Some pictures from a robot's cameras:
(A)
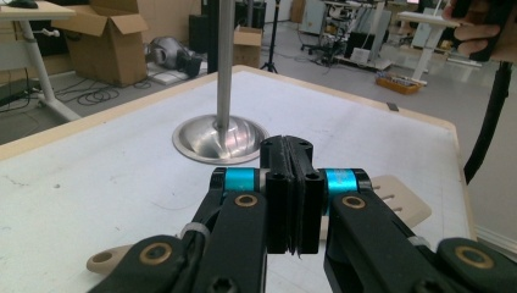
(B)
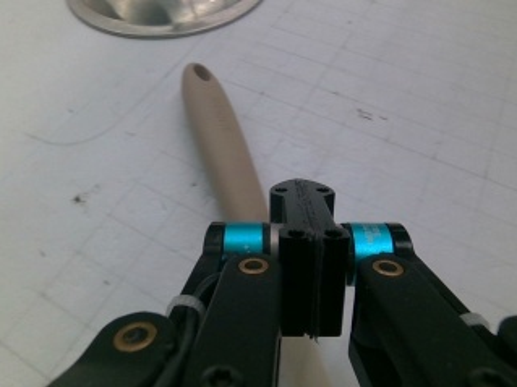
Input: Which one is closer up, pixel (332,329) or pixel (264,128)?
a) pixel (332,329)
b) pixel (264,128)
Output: a
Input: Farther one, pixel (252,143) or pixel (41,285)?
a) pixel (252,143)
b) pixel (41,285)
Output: a
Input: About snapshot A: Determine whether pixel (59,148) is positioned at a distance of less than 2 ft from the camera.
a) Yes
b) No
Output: a
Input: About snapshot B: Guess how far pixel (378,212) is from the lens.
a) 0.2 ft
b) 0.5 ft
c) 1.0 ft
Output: b
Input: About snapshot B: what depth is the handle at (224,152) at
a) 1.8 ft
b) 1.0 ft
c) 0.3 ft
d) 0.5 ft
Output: d
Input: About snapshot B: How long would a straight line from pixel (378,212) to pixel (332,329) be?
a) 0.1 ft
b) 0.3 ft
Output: b
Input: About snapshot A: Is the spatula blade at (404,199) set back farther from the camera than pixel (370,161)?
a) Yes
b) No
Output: b
